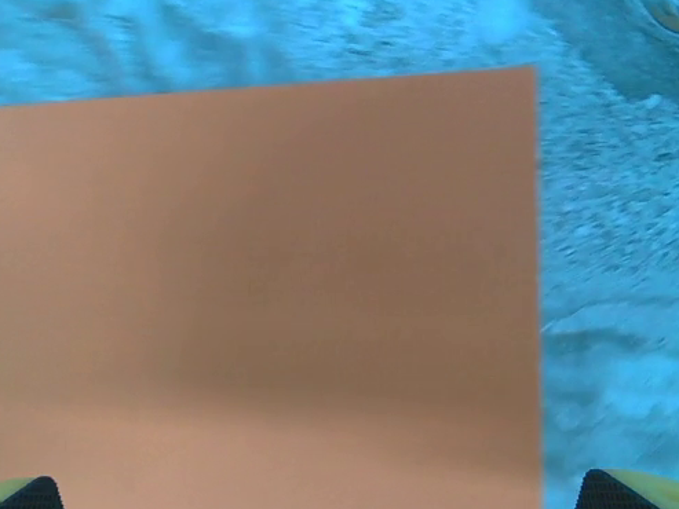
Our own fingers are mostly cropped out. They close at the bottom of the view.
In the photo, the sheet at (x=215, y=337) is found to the left of the gripper.
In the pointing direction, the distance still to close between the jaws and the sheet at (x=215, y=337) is 0.05 meters.
